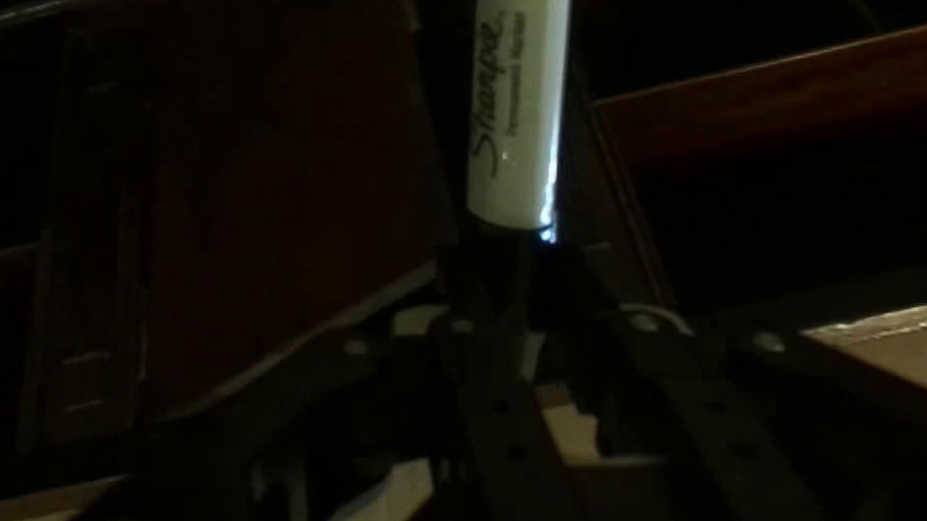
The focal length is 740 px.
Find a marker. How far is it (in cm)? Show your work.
Pixel: (524, 34)
Endpoints: (475, 27), (568, 32)
Apparent size = sqrt((568 - 475)^2 + (32 - 27)^2) = 93 px
Actual size ≈ 1.8 cm
Distance = focal length * actual size / apparent size = 740 * 1.8 / 93 = 14.3 cm
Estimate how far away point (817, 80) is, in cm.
31.3
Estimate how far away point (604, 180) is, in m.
0.304
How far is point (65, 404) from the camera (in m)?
0.284
